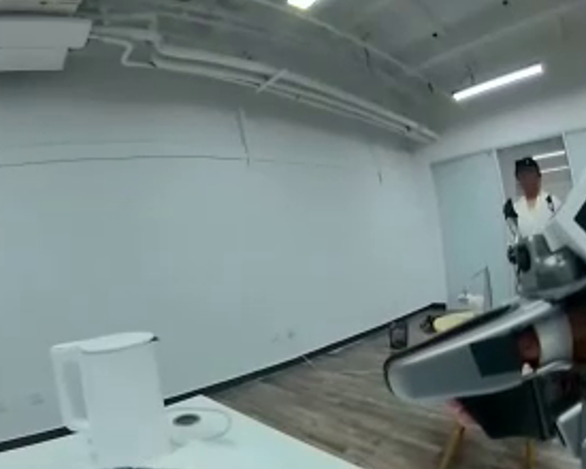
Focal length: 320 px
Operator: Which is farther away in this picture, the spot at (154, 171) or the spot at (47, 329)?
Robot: The spot at (154, 171).
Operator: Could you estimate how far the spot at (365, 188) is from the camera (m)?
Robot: 4.24 m.
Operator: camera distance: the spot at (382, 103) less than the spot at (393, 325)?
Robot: Nope.
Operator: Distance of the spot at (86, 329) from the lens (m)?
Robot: 1.75 m.
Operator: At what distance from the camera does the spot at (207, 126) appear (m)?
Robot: 2.79 m.
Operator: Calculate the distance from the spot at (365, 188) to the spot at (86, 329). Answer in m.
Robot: 3.50 m.
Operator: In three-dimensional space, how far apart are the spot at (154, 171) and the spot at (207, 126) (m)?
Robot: 0.70 m.
